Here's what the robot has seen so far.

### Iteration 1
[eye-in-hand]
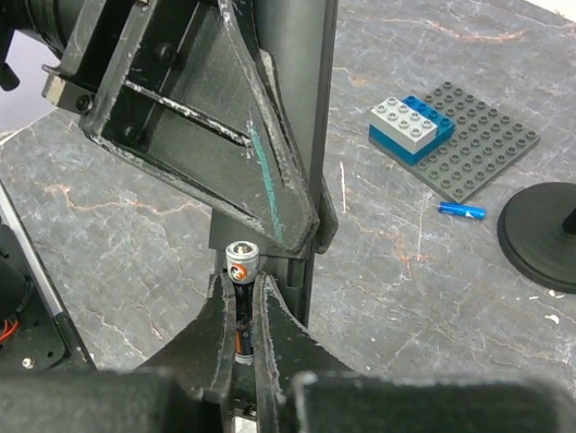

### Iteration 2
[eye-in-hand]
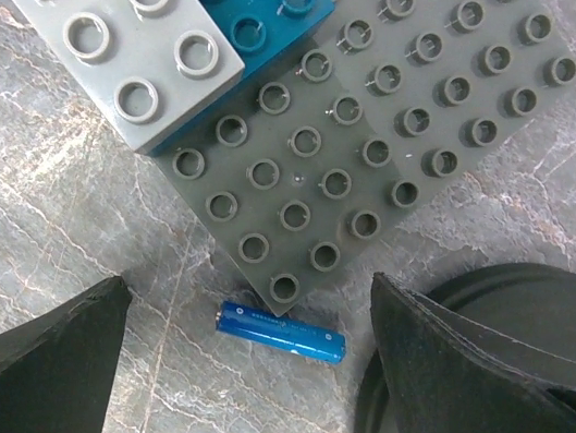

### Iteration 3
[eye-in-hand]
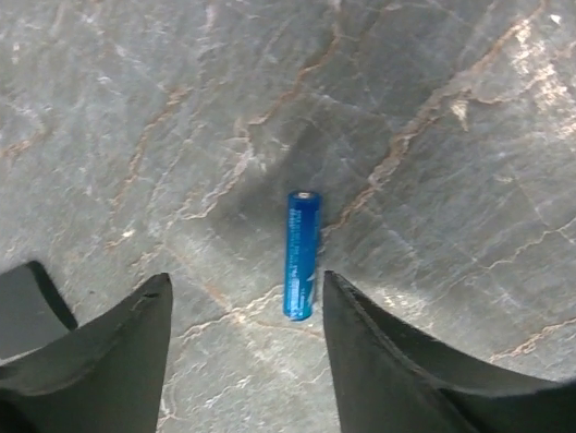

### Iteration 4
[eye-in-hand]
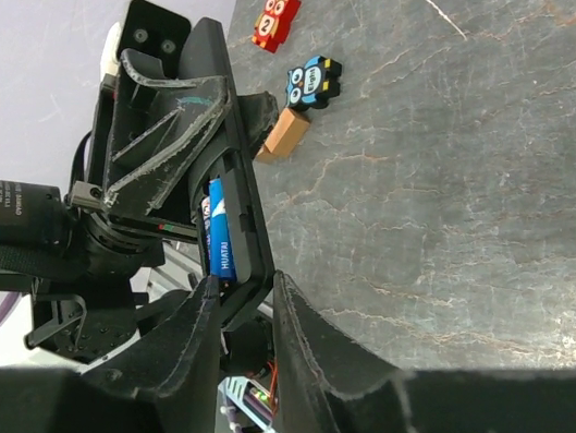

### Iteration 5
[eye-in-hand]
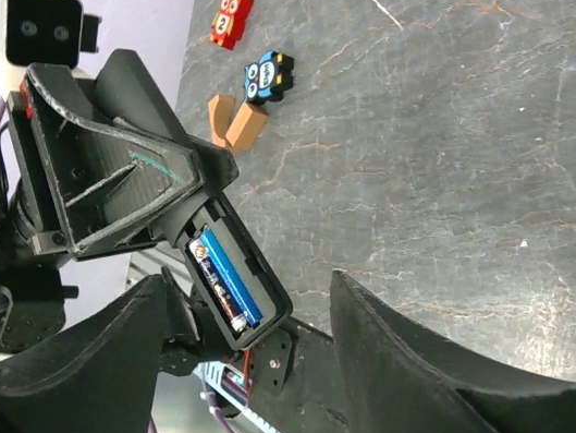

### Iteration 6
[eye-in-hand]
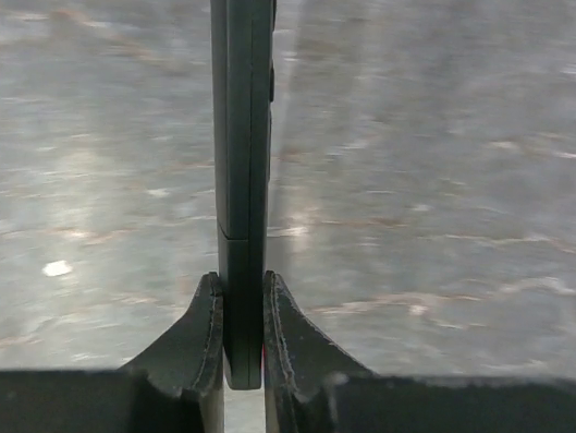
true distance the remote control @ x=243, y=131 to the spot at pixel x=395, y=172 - 116 millimetres
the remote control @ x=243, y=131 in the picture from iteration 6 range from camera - 99 millimetres
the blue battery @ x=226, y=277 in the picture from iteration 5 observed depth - 190 millimetres
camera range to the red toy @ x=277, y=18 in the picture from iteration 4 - 585 millimetres
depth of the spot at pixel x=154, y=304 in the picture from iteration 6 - 199 millimetres
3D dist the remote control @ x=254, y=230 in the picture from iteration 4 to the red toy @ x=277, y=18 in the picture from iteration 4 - 498 millimetres
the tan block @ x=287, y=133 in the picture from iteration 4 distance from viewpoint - 532 millimetres
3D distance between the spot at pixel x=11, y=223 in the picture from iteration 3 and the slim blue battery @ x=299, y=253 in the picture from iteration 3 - 131 millimetres
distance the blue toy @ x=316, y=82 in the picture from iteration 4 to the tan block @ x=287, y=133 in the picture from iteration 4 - 63 millimetres
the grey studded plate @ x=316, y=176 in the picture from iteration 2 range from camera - 149 millimetres
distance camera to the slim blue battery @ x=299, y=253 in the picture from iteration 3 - 151 millimetres
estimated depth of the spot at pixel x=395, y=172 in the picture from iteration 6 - 202 millimetres
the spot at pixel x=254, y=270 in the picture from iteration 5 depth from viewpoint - 188 millimetres
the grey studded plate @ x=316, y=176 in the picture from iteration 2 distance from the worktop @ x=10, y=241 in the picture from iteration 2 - 99 millimetres
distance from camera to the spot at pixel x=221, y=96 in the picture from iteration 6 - 96 millimetres
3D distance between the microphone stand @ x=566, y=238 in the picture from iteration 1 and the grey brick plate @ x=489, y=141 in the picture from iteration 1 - 134 millimetres
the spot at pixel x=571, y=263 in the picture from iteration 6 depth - 216 millimetres
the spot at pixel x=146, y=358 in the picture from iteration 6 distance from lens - 80 millimetres
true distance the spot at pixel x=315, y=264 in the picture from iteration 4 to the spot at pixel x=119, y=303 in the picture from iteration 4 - 231 millimetres
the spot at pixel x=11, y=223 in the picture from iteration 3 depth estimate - 194 millimetres
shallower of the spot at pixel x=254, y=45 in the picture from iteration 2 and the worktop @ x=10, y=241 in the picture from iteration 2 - the spot at pixel x=254, y=45 in the picture from iteration 2
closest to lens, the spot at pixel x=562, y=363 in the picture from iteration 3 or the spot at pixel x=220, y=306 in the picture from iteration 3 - the spot at pixel x=562, y=363 in the picture from iteration 3
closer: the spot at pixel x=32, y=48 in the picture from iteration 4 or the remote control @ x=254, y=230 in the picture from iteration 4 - the remote control @ x=254, y=230 in the picture from iteration 4
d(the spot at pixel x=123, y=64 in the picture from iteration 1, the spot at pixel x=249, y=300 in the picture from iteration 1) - 93 millimetres
